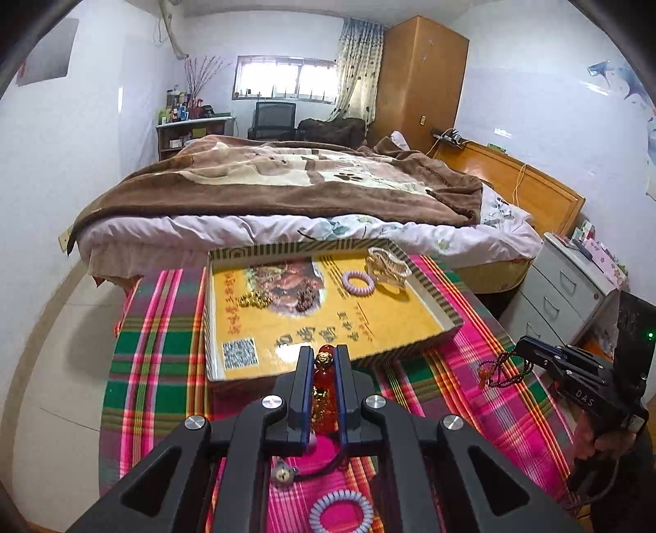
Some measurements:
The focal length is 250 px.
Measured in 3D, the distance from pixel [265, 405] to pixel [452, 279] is 47.6 cm.
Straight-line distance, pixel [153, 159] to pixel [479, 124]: 290.4 cm.
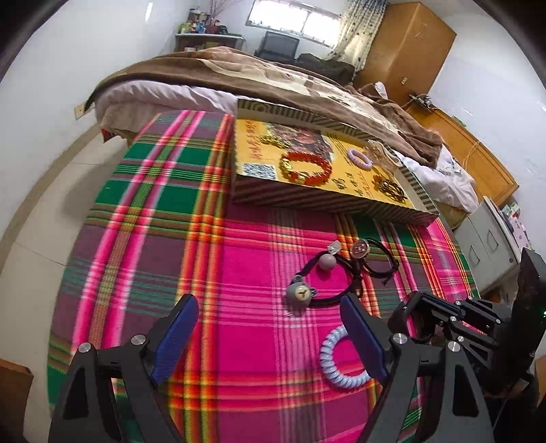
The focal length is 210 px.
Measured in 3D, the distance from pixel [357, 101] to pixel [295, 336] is 154.0 cm.
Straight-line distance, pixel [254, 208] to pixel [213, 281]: 8.4 cm.
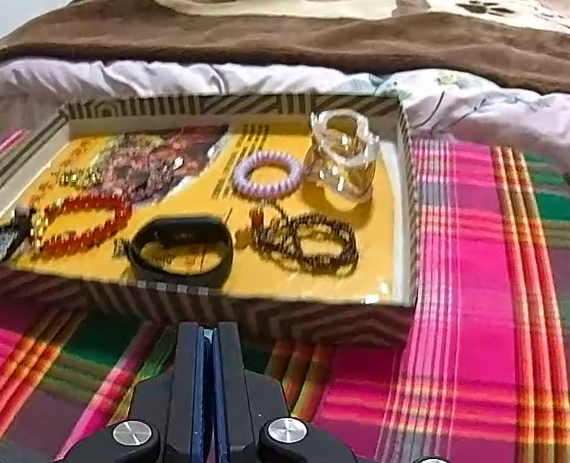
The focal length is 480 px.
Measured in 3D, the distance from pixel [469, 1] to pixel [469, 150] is 82.4 cm.
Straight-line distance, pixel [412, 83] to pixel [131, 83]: 42.4 cm.
